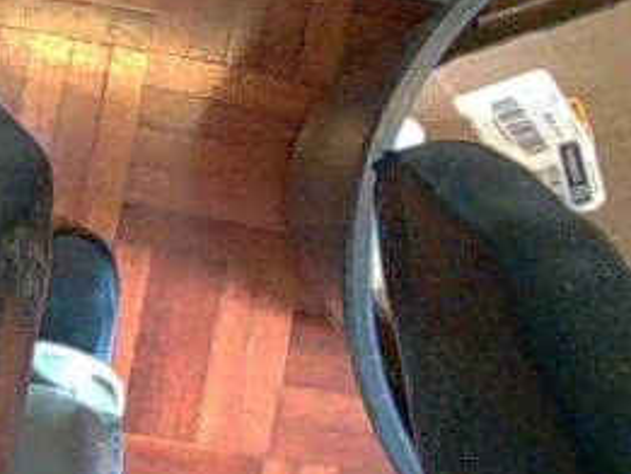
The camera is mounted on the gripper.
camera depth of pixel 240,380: 0.645m
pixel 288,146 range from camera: 0.627m
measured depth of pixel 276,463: 0.659m
